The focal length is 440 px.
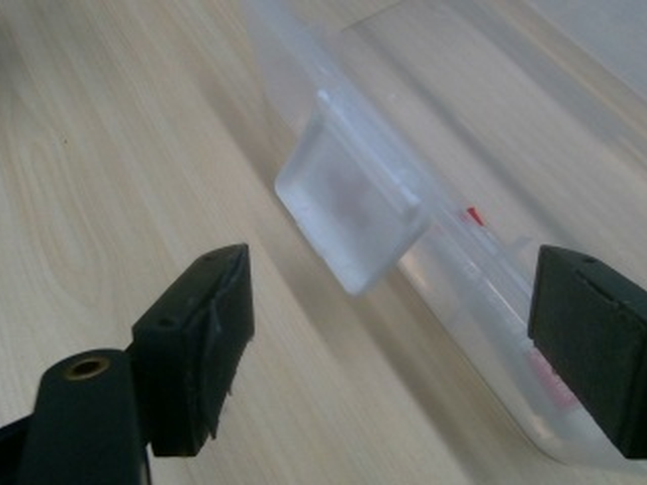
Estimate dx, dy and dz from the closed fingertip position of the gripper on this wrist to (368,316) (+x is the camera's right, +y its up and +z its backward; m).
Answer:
(0.009, -0.033, -0.123)

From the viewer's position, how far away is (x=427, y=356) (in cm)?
22.4

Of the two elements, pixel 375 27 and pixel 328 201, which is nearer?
pixel 328 201

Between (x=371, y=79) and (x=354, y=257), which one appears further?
(x=371, y=79)

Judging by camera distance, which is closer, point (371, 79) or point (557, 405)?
point (557, 405)

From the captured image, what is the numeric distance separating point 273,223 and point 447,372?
128 mm

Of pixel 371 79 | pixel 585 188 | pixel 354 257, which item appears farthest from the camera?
pixel 371 79

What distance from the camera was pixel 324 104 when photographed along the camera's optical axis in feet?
0.561

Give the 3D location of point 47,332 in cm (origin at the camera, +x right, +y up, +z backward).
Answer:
(-14.7, -4.8, -24.3)

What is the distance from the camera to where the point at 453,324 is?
0.230 meters

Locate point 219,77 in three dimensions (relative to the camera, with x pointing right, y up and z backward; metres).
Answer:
(-0.072, 0.115, -0.312)

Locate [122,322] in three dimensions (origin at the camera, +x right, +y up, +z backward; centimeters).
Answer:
(-10.8, -4.3, -24.3)

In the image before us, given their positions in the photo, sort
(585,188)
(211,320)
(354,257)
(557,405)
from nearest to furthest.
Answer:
1. (211,320)
2. (354,257)
3. (557,405)
4. (585,188)

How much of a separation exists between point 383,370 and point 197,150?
17.9 centimetres

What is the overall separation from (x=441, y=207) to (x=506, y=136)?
0.533 ft

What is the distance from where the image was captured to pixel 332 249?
0.629 ft

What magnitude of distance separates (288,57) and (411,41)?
0.524 ft

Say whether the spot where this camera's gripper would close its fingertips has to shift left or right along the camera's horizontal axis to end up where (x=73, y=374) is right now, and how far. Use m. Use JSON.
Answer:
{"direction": "left", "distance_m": 0.052}

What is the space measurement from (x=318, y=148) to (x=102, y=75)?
214 mm

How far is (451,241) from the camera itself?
0.149 metres

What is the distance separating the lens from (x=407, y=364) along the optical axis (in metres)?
0.223

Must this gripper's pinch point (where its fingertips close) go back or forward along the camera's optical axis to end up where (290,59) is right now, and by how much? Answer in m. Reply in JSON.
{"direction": "forward", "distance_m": 0.083}

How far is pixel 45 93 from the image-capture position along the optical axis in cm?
31.4

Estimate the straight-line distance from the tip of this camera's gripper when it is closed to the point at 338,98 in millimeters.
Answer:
84

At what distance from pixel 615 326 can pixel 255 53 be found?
30.4 centimetres

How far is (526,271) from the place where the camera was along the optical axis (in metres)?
0.239

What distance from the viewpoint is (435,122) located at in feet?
0.937
